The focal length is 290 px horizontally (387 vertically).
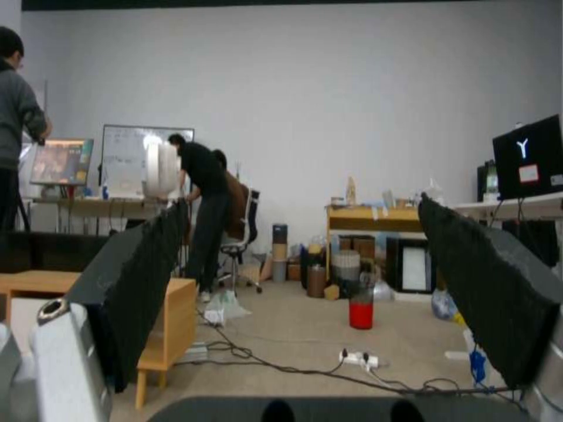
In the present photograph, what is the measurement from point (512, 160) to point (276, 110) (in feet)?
10.689

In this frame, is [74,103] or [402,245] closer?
[402,245]

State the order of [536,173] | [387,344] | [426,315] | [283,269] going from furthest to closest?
[283,269] → [426,315] → [387,344] → [536,173]

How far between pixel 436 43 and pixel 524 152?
3.485 metres

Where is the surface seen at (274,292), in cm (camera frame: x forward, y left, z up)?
(321.2, 8.3, -72.1)

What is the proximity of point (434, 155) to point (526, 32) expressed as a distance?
191.9 centimetres

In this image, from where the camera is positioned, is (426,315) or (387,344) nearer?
(387,344)

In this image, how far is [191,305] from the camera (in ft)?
4.634

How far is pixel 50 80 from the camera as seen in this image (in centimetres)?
452.4

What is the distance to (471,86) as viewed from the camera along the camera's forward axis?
13.546ft

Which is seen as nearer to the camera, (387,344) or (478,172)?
(387,344)

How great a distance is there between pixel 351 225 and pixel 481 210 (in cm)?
179.2

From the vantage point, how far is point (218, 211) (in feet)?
8.669

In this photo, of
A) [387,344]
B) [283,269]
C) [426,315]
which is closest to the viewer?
[387,344]

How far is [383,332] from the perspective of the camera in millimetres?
2155

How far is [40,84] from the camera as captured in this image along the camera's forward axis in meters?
4.525

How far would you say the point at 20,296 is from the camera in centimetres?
127.2

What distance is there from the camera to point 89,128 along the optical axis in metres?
4.433

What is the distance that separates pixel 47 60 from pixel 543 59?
297.46 inches

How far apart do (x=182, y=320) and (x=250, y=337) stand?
77.1 cm

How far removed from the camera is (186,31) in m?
4.457

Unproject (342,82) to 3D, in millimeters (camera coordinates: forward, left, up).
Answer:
(4240, -904, 1395)

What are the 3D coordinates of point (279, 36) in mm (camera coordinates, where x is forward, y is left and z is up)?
(4355, 41, 1965)
